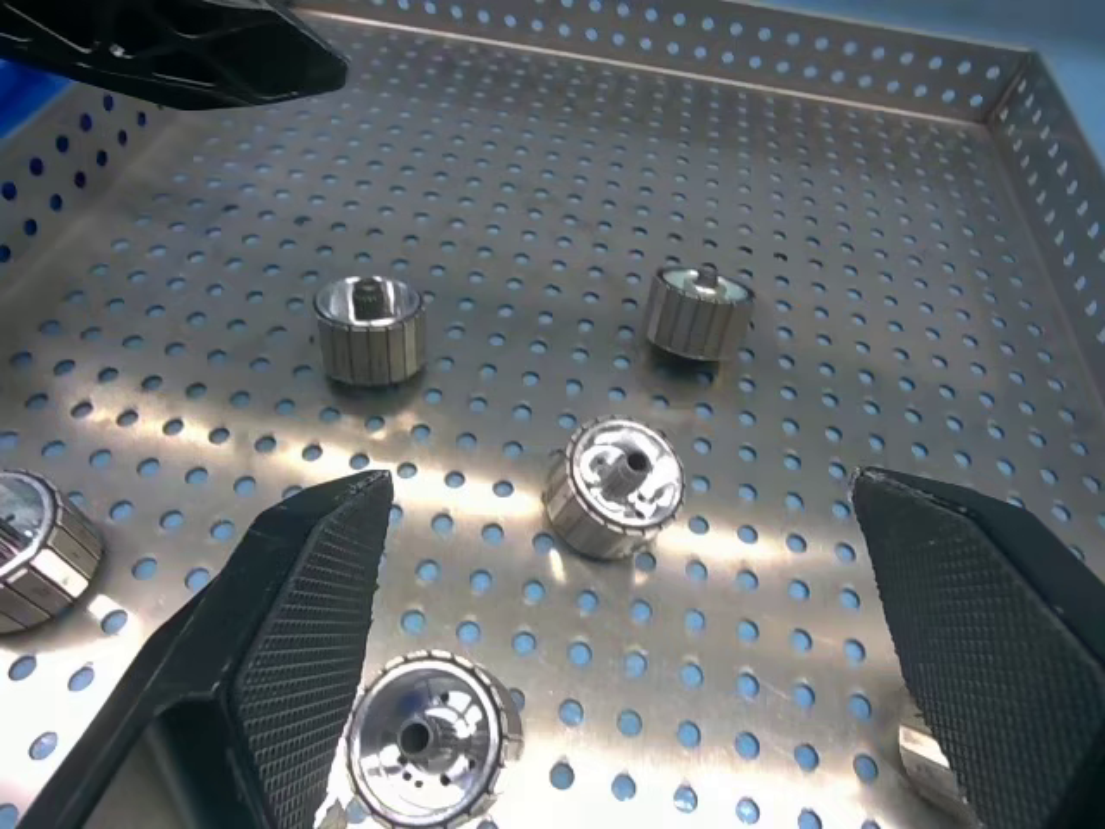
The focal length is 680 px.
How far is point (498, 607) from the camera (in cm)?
19.8
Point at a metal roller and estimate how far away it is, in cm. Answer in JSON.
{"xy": [370, 315], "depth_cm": 22.7}
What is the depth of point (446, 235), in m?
0.294
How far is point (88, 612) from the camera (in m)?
0.184
